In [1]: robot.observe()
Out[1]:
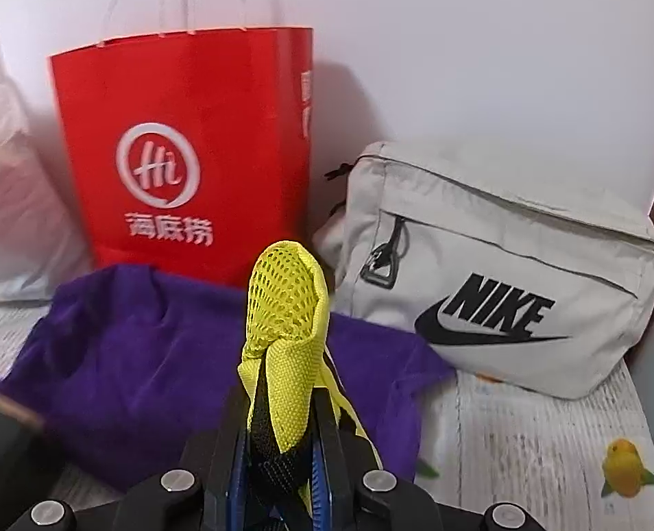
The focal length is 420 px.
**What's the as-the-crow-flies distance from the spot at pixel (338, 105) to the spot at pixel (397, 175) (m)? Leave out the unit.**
0.128

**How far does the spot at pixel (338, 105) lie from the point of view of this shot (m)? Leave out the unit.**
0.437

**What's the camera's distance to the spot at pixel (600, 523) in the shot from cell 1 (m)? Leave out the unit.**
0.246

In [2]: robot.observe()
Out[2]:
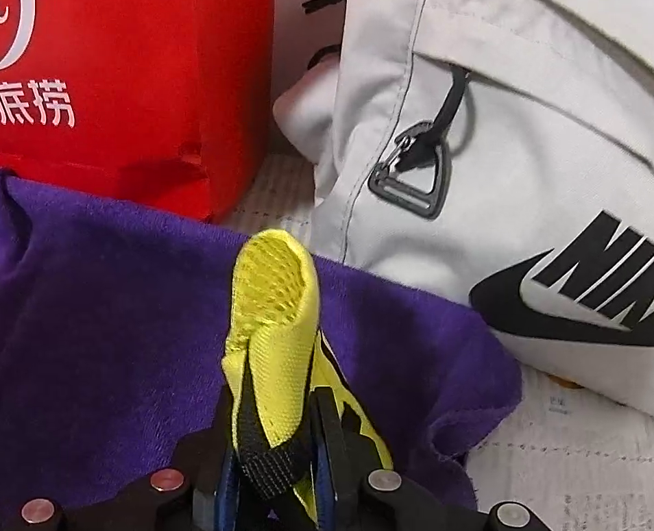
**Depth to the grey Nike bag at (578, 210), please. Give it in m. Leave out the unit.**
0.148

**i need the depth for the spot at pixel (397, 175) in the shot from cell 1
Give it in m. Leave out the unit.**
0.365

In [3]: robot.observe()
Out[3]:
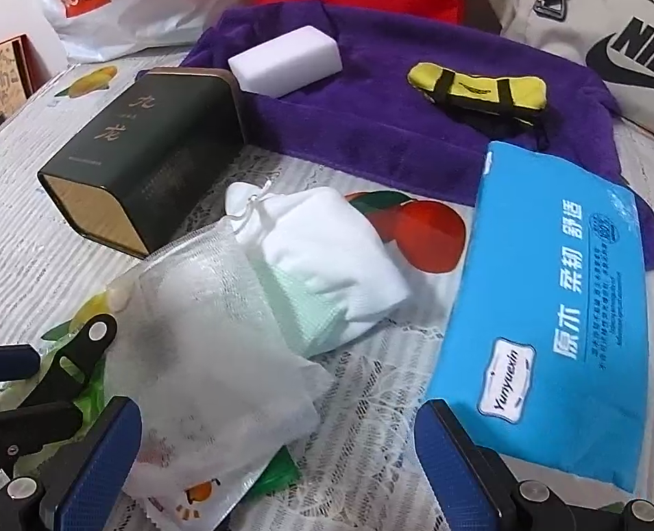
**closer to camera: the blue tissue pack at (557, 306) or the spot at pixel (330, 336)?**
blue tissue pack at (557, 306)

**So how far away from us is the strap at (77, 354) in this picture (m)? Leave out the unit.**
0.167

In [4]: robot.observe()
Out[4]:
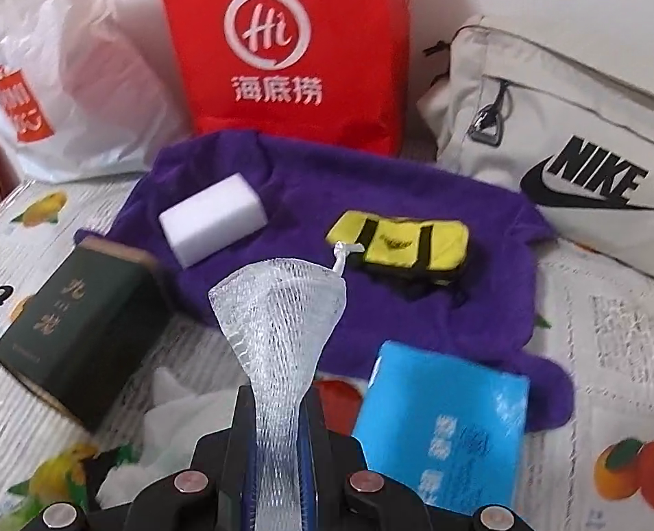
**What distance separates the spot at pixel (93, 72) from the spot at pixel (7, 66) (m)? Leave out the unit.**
0.102

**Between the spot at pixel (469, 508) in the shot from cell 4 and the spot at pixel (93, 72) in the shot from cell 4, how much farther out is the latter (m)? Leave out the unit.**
0.196

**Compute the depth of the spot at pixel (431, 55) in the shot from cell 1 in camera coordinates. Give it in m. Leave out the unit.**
0.399

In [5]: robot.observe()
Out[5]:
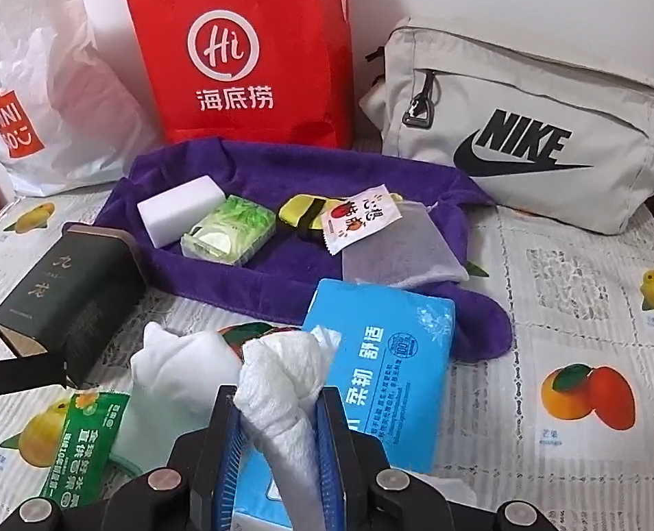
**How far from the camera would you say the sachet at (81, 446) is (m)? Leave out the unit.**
0.224

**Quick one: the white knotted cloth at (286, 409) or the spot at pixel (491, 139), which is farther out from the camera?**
spot at pixel (491, 139)

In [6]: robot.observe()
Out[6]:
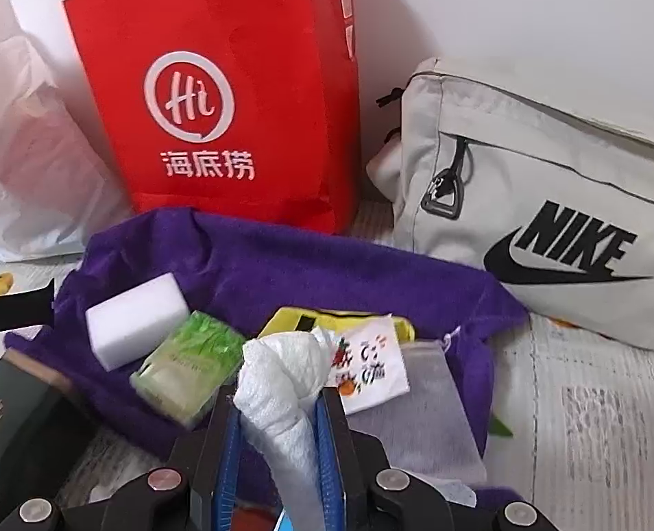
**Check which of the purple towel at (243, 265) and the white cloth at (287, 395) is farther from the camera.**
purple towel

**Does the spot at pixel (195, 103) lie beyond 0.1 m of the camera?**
Yes.

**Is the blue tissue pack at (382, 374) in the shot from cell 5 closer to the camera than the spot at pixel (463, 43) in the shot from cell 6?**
Yes.

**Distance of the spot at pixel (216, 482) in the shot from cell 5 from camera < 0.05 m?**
No.

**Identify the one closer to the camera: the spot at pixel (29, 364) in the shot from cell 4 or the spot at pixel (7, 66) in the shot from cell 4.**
spot at pixel (29, 364) in the shot from cell 4

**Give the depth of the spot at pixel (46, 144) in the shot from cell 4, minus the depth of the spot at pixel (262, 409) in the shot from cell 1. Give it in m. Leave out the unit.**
0.289

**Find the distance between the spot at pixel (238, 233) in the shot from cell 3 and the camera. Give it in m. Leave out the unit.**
0.191

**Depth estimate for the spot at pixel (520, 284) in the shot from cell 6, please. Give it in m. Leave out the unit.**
0.309

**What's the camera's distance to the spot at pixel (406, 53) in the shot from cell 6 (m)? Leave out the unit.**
0.381

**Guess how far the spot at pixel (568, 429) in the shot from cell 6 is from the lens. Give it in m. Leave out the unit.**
0.248

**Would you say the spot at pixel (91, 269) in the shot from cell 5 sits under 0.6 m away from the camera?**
Yes.

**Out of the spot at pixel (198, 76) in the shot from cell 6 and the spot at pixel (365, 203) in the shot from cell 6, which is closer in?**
spot at pixel (198, 76) in the shot from cell 6

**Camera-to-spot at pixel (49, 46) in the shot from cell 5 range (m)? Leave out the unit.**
0.351

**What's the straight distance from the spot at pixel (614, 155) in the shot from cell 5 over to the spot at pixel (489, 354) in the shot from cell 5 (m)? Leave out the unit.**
0.257

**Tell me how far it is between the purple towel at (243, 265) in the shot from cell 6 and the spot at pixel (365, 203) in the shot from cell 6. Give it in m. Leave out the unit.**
0.160

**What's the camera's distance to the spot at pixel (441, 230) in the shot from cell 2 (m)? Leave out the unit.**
0.172

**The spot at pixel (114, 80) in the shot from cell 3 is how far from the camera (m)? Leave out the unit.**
0.395

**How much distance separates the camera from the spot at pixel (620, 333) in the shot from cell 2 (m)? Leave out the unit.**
0.164

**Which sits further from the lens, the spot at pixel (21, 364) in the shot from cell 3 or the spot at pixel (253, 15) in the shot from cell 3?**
spot at pixel (253, 15) in the shot from cell 3

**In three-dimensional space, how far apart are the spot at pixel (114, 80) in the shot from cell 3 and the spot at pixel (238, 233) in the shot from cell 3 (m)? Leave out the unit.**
0.341

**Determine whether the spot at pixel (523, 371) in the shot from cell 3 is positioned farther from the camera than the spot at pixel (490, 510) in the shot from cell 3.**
Yes.

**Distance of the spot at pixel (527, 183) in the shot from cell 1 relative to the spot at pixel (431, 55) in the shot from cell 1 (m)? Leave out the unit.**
0.171

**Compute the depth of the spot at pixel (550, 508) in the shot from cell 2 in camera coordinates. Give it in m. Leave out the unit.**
0.162

